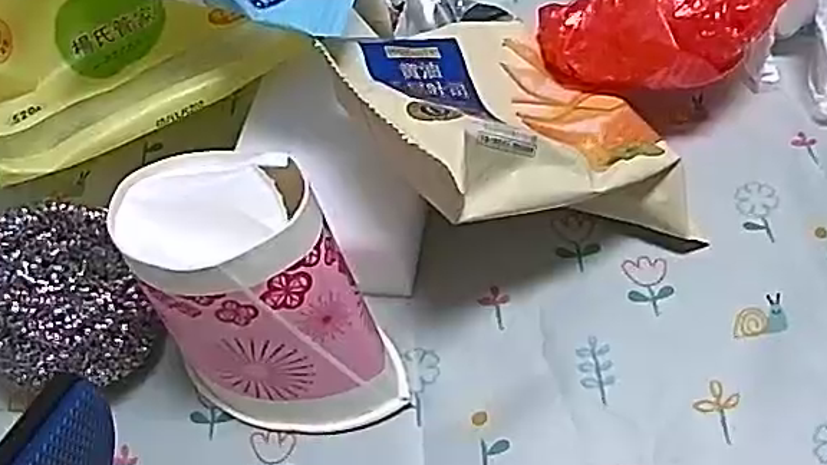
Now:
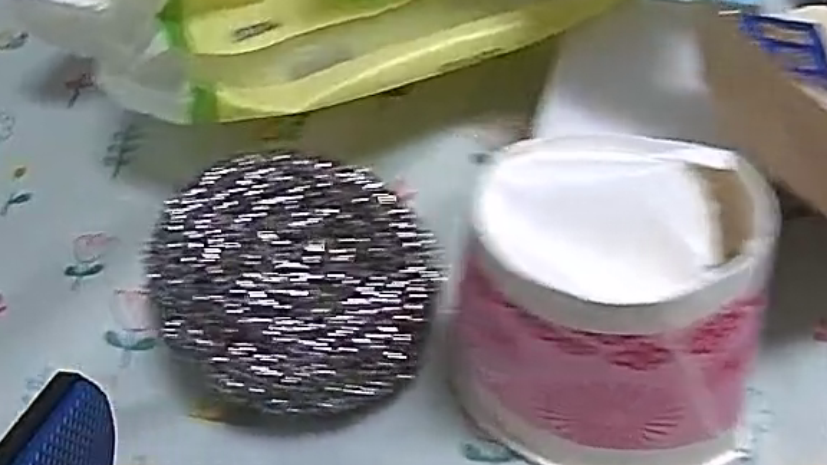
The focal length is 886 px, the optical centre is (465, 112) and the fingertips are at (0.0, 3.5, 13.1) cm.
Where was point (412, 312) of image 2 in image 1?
[135, 308]
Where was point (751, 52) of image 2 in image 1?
[343, 72]
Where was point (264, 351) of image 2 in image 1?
[29, 347]
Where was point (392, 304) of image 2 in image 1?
[119, 305]
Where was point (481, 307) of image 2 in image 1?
[149, 294]
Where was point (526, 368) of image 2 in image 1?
[184, 335]
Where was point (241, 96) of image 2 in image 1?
[11, 165]
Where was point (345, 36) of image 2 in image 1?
[91, 108]
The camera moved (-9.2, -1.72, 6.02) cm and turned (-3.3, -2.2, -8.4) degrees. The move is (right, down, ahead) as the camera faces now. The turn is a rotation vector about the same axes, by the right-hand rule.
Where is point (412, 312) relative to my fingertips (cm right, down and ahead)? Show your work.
In image 1: (135, 308)
Lens distortion: too large to triangulate
Depth ~ 21.4 cm
Right of the camera = (x - centre x) * depth / focal length = (412 - 465) * 21.4 / 886 = -1.3 cm
Down from the camera = (y - centre y) * depth / focal length = (312 - 112) * 21.4 / 886 = 4.8 cm
Offset = (right, down, depth) - fingertips = (-1.3, 4.8, 21.4) - (0.0, 3.5, 13.1) = (-1.3, 1.3, 8.3) cm
Between the fingers? no
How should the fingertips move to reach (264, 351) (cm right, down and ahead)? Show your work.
In image 1: (29, 347)
Lens distortion: too large to triangulate
Depth ~ 20.1 cm
Right of the camera ~ -4.8 cm
Down from the camera ~ 5.7 cm
Offset = (right, down, depth) - fingertips = (-4.8, 5.7, 20.1) - (0.0, 3.5, 13.1) = (-4.8, 2.2, 7.0) cm
Between the fingers? no
